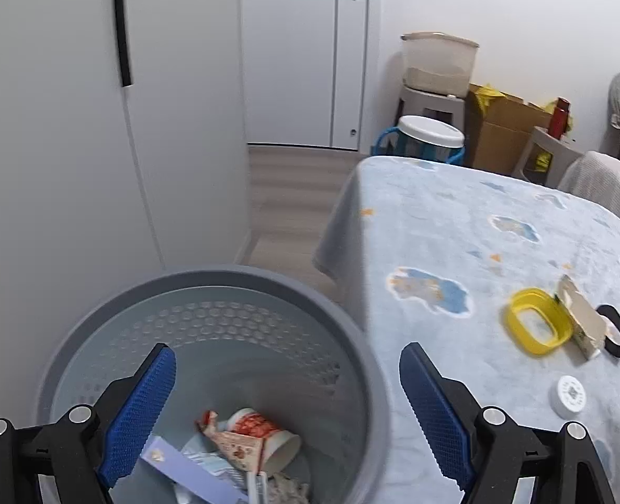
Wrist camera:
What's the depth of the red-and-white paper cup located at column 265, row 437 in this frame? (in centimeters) Its depth is about 33.8 cm.
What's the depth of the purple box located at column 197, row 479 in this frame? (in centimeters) Its depth is about 26.4 cm.
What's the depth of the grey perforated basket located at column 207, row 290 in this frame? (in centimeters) Its depth is about 28.8 cm.
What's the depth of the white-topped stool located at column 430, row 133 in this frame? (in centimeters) Its depth is about 104.5 cm.
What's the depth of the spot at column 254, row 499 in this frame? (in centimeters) Its depth is about 28.2 cm.
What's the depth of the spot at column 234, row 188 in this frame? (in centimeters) Its depth is about 86.7 cm.
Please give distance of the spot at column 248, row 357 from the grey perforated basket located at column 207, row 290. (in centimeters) roughly 9.3 cm
